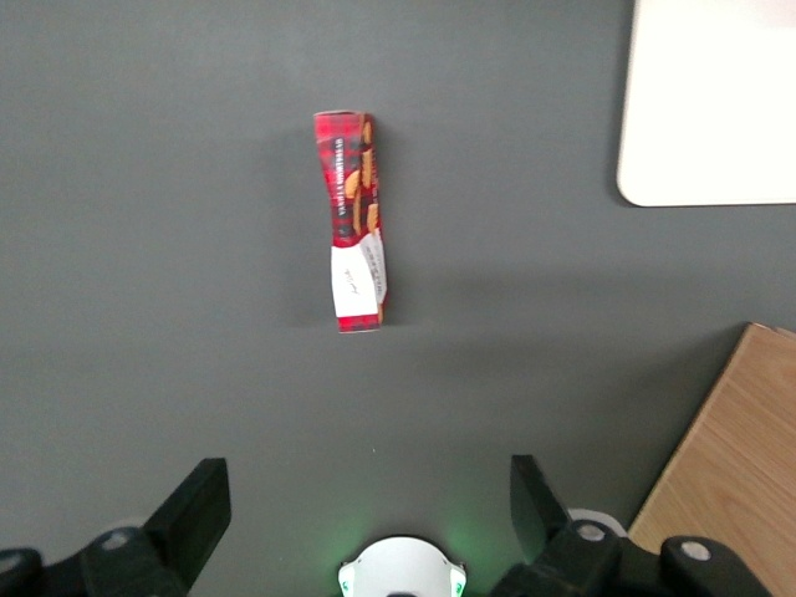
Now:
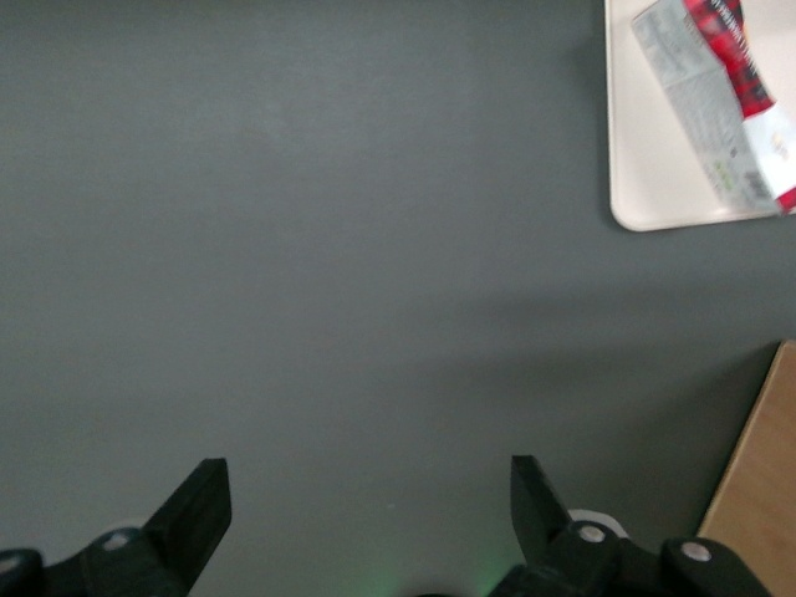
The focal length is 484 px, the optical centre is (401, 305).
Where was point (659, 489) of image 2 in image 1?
[624, 449]
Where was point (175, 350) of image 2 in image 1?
[171, 282]
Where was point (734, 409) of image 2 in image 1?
[700, 381]
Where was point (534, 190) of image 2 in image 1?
[546, 156]
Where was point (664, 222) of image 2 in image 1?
[663, 199]
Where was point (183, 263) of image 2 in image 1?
[187, 193]
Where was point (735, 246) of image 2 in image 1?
[723, 229]
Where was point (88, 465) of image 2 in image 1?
[69, 393]
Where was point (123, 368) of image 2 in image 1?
[114, 297]
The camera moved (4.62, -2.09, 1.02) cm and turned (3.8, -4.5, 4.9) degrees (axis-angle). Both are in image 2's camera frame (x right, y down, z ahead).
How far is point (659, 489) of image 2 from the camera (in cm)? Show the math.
Match in image 1: (624, 449)
Lens distortion: small
Without the rotation = (624, 449) rotated by (-3.8, 4.5, -4.9) degrees = (691, 469)
Shift in x = 691 - 659 = 32 px
Pixels from centre = 691 - 401 = 290 px
Depth = (focal length * move right - pixels from centre * move ahead) / shift = (484 * 4.62 - 290 * 1.02) / 32 = (2236.08 - 295.8) / 32 = 1940.28 / 32 = 60.6 cm
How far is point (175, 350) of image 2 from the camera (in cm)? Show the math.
Match in image 1: (171, 282)
Lens distortion: small
Without the rotation = (171, 282) rotated by (-3.8, 4.5, -4.9) degrees = (216, 332)
Shift in x = 216 - 175 = 41 px
Pixels from centre = 216 - 401 = -185 px
Depth = (focal length * move right - pixels from centre * move ahead) / shift = (484 * 4.62 - (-185) * 1.02) / 41 = (2236.08 - (-188.7)) / 41 = 2424.78 / 41 = 59.1 cm
